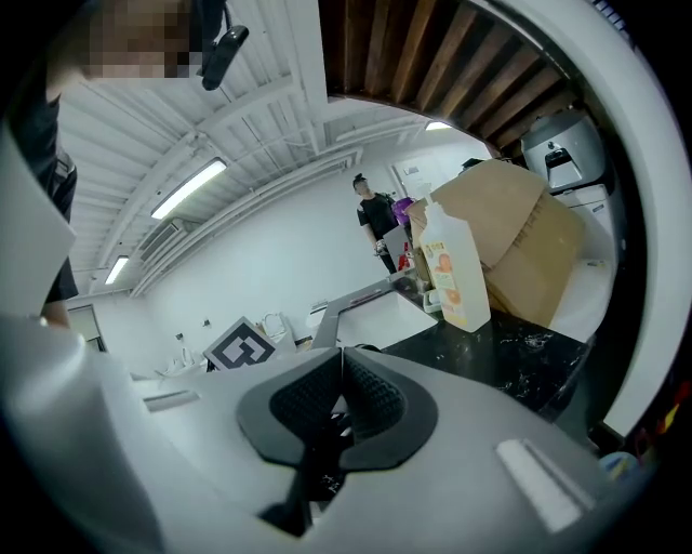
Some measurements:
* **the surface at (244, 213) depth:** 2.6 m
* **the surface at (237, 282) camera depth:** 2.7 m
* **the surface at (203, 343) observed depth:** 2.8 m
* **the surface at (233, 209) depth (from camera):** 2.3 m
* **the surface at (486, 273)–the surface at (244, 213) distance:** 3.3 m
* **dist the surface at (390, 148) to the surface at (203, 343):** 5.6 m
